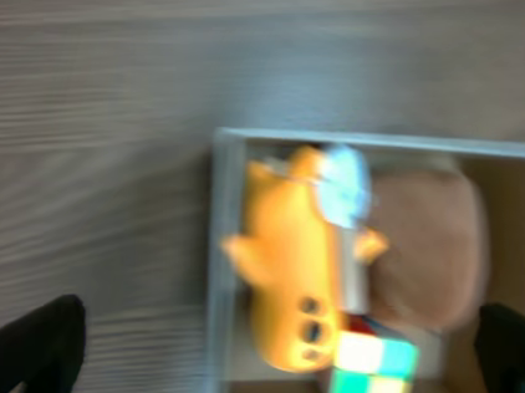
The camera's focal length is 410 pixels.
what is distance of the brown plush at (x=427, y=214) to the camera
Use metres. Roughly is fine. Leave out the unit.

0.24

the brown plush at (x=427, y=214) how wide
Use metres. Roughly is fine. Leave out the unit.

0.06

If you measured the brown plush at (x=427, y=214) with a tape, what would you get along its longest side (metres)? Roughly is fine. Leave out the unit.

0.10

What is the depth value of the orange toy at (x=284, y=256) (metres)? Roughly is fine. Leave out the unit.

0.25

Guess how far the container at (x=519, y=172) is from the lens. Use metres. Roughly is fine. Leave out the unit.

0.25

